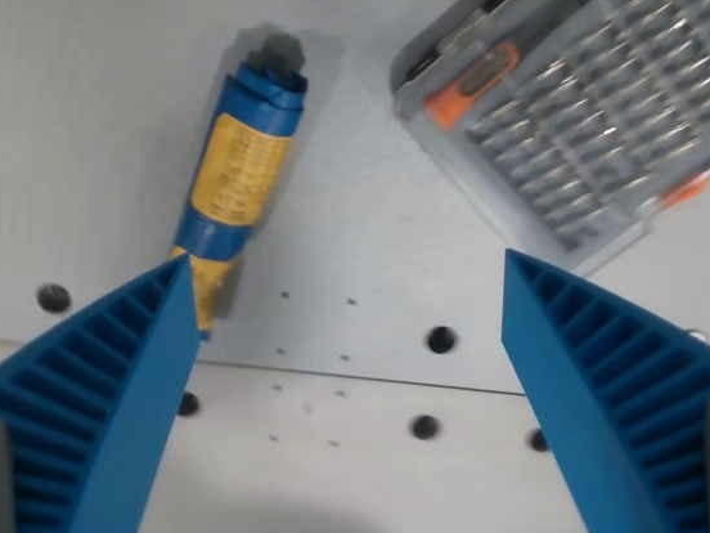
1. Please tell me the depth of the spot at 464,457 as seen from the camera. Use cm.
47.8 cm
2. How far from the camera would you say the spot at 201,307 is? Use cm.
39.3 cm
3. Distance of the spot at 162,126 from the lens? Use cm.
37.9 cm
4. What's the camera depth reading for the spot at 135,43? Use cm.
36.1 cm
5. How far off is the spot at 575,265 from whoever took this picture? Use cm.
40.1 cm
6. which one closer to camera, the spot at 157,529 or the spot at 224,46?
the spot at 224,46
